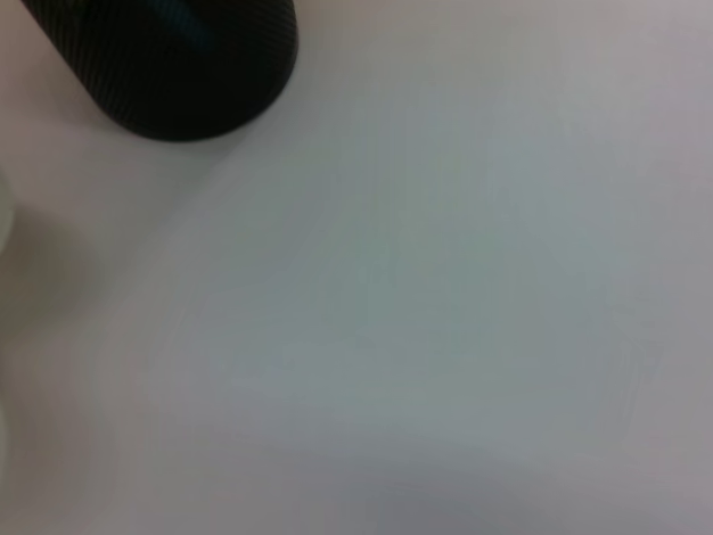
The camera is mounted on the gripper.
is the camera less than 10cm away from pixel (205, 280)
No
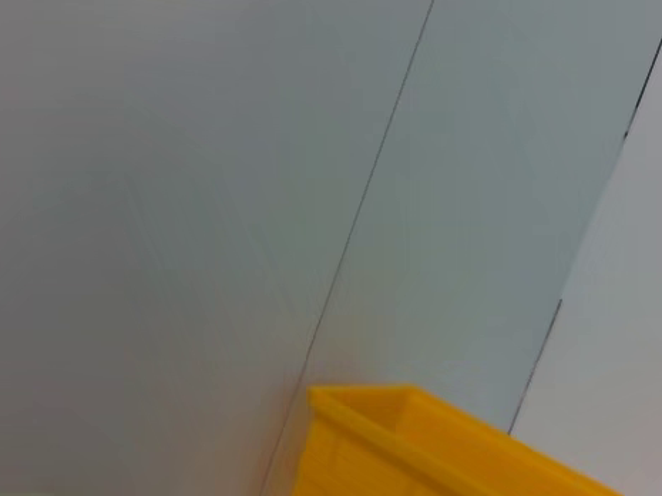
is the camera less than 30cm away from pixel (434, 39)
No
